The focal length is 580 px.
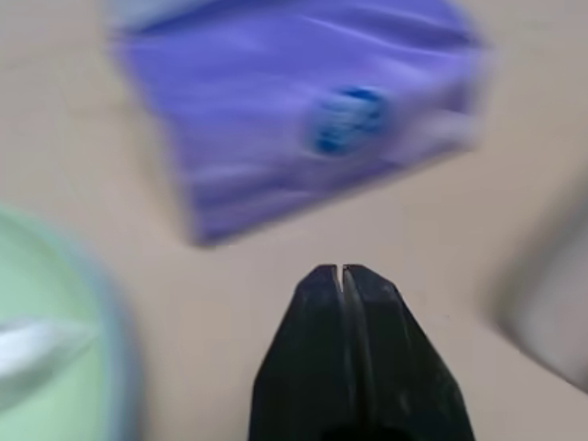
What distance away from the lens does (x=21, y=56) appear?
1.094 ft

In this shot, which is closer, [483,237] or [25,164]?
[483,237]

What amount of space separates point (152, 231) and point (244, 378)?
7.6 centimetres

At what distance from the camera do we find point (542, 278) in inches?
7.32

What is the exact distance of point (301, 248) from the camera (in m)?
0.20

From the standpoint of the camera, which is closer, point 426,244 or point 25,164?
point 426,244

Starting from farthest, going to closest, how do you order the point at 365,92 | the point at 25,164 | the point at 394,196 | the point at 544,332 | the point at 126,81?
the point at 126,81
the point at 25,164
the point at 394,196
the point at 365,92
the point at 544,332

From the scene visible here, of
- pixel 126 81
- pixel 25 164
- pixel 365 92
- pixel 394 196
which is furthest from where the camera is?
pixel 126 81

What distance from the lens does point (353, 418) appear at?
0.07 metres

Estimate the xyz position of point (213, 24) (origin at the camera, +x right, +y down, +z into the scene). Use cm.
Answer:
(-2.7, -6.7, 19.5)

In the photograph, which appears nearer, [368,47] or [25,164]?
[368,47]

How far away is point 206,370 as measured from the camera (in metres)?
0.17

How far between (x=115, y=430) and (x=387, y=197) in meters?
0.13

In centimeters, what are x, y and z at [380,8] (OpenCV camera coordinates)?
(3.0, -7.5, 20.4)

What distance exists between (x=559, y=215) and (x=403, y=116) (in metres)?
0.07

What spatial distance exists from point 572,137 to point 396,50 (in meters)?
0.09

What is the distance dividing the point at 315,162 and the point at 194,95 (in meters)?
0.05

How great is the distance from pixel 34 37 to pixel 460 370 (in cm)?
31.7

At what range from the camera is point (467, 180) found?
0.22 m

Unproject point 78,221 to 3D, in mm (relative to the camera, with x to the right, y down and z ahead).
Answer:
(-86, 0, 227)

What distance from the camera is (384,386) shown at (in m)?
0.08

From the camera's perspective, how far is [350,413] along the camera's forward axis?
7.5cm

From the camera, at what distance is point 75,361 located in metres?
0.16
